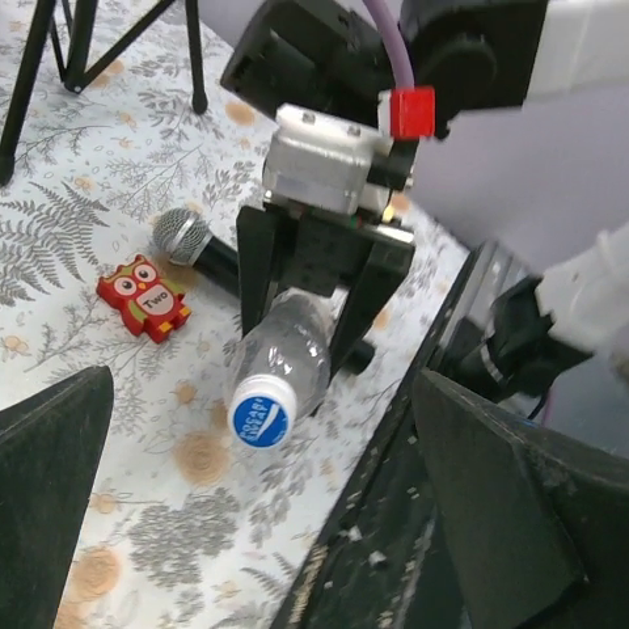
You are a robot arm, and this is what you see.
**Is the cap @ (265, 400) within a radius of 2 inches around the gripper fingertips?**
Nope

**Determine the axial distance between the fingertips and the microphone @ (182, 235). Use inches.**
9.9 inches

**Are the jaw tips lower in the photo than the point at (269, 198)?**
Yep

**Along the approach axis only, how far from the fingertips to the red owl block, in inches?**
7.8 inches

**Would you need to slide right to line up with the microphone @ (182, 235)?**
Nope

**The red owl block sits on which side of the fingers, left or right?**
Left

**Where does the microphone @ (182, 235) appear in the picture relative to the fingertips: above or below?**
Above

